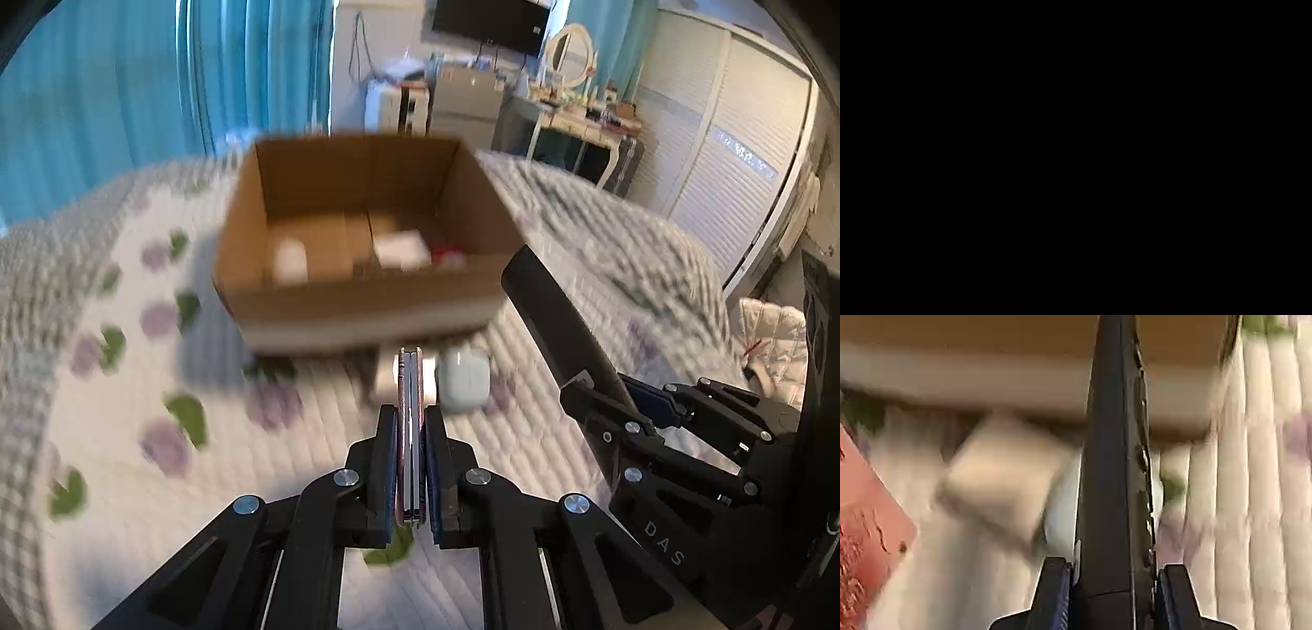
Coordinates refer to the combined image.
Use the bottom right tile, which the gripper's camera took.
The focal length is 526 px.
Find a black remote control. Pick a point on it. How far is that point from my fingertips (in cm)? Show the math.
Where the fingertips would meet: pixel (1120, 583), depth ≈ 12.9 cm
Black remote control: pixel (1116, 516), depth ≈ 9.8 cm
Forward = object depth - fingertip depth = 9.8 - 12.9 = -3.1 cm
Right of the fingertips ≈ -0.1 cm
Down from the fingertips ≈ -2.2 cm
Straight-line distance = √(forward² + right² + down²) = √((-3.1)² + (-0.1)² + (-2.2)²) = 3.8 cm
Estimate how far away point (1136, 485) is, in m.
0.10
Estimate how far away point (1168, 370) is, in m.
0.22
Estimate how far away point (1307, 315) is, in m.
0.30
